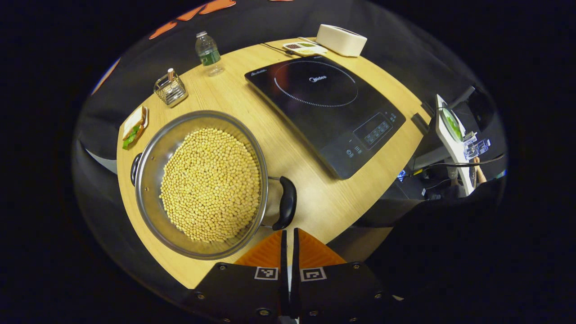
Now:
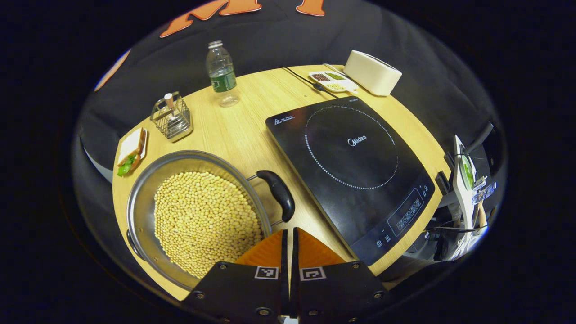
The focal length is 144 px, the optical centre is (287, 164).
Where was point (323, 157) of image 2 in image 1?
[289, 91]
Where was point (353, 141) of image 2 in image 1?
[314, 79]
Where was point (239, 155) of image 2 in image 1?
[227, 103]
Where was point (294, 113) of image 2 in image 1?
[267, 67]
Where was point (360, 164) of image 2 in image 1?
[321, 94]
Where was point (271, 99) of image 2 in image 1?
[251, 65]
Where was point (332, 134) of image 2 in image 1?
[297, 77]
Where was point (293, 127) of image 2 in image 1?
[266, 76]
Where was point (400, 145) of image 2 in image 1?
[362, 85]
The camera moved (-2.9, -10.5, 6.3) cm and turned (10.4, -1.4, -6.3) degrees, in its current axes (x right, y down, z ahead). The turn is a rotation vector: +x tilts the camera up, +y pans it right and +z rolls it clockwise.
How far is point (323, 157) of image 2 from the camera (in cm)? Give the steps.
In image 1: (289, 91)
Lens distortion: too large to triangulate
Depth ≈ 21.7 cm
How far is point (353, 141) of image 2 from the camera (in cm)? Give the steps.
In image 1: (314, 79)
Lens distortion: too large to triangulate
Depth ≈ 23.7 cm
